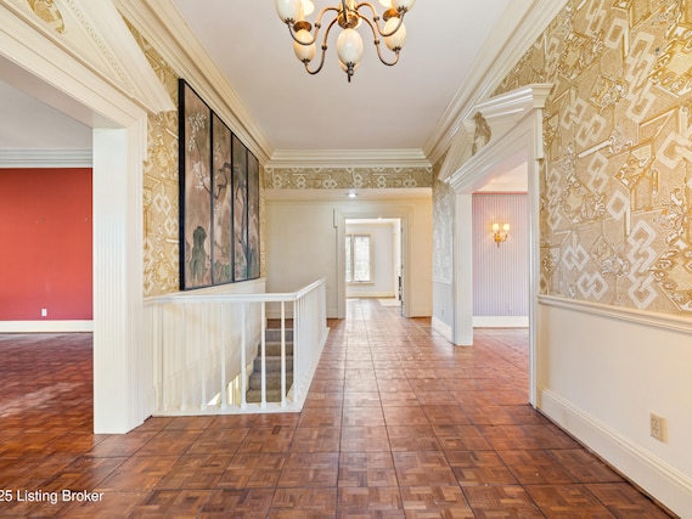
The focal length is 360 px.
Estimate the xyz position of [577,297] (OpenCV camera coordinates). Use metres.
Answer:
(1.46, 0.24, 2.21)

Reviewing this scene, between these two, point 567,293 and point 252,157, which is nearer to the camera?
point 567,293

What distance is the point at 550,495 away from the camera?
1702 mm

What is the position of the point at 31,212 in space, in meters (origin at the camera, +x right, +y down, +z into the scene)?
(-5.27, -0.80, 6.19)

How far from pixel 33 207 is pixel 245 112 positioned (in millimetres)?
4432

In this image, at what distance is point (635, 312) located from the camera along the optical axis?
171 centimetres

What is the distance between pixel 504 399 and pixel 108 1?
3.93 meters

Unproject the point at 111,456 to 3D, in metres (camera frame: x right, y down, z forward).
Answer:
(-1.39, 1.17, 2.17)

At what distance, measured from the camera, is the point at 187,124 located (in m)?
3.22

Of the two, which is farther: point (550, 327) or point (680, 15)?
point (550, 327)

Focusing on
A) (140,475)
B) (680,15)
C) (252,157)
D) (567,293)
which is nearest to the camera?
(680,15)

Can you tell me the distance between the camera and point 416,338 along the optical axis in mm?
5443

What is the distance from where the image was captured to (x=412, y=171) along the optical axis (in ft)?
21.2

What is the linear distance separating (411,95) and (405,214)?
153 inches

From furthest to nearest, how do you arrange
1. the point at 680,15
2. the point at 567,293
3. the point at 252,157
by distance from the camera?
1. the point at 252,157
2. the point at 567,293
3. the point at 680,15

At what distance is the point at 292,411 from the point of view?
109 inches

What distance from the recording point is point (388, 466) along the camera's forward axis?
6.54 ft

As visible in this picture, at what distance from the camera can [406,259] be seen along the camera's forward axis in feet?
25.5

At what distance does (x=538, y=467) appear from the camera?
1942mm

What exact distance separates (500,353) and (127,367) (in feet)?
13.2

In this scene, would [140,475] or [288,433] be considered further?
[288,433]

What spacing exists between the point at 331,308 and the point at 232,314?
10.9 ft

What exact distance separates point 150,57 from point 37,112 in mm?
2936
